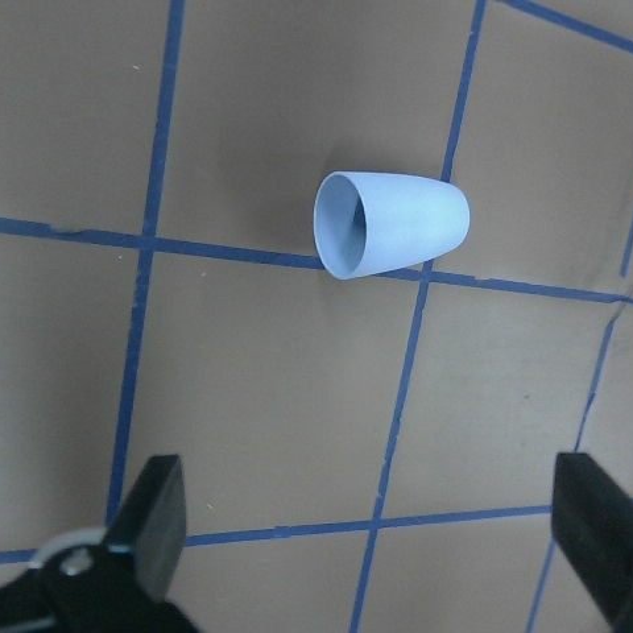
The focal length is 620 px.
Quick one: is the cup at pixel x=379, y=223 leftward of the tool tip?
no
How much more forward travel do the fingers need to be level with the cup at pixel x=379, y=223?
284 mm
